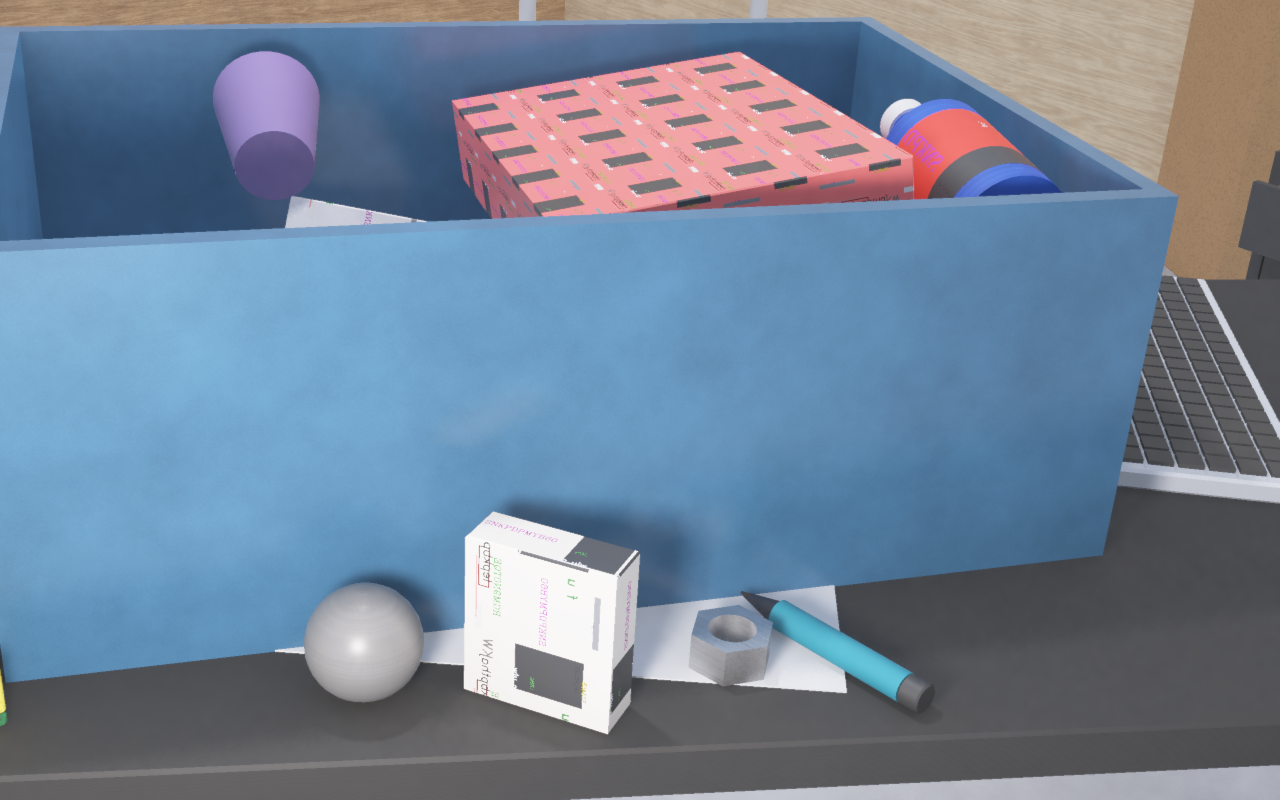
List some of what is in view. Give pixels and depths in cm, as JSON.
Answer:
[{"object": "ball", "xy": [363, 642], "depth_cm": 74.9}, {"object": "cup", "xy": [269, 122], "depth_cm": 97.3}]

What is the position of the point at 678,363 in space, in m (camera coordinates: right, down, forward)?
(0.019, -0.018, 0.807)

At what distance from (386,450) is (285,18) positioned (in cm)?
405.1

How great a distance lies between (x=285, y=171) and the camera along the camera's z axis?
985mm

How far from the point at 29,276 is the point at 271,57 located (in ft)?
1.206

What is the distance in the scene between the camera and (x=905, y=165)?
86.4cm

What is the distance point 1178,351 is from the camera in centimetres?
117.9

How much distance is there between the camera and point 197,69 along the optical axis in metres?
1.058

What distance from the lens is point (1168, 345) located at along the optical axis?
1188 millimetres

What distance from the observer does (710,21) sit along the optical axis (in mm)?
1149

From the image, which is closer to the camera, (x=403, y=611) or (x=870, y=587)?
(x=403, y=611)

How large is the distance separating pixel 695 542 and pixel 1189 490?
353 mm

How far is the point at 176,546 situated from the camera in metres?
0.773

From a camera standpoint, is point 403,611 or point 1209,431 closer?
point 403,611

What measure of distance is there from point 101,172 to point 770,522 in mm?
518

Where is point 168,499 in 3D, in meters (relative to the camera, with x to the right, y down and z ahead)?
(-0.221, 0.047, 0.761)

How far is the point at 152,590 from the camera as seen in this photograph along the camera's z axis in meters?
0.780

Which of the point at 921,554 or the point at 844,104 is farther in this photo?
the point at 844,104
